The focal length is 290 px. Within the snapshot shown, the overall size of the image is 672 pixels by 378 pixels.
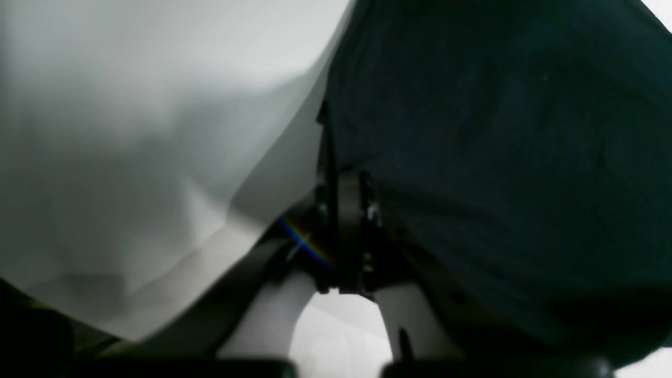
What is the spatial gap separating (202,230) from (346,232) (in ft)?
0.456

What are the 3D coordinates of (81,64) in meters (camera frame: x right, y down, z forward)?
(-0.178, -0.087, 0.191)

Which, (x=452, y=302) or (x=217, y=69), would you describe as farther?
(x=217, y=69)

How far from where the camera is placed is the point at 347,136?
0.204m

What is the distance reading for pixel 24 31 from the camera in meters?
0.180

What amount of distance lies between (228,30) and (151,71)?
63 mm

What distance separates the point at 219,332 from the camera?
0.174 feet

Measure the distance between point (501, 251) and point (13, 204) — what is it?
33.4 cm

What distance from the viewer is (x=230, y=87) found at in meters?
0.213

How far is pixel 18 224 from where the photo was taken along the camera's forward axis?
0.181m

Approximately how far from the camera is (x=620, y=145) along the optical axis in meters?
0.235

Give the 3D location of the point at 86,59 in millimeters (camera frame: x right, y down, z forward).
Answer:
(-175, -91, 192)

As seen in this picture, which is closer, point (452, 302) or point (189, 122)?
point (452, 302)

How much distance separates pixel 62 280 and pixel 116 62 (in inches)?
5.90

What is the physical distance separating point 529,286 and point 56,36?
37.2cm

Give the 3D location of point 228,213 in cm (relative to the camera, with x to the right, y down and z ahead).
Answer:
(-7.9, 1.5, 20.0)

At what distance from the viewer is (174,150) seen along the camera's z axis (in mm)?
203

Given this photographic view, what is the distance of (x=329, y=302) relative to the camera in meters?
0.193

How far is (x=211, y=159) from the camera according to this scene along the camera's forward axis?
20.6 centimetres

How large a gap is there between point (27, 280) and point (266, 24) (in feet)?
0.775
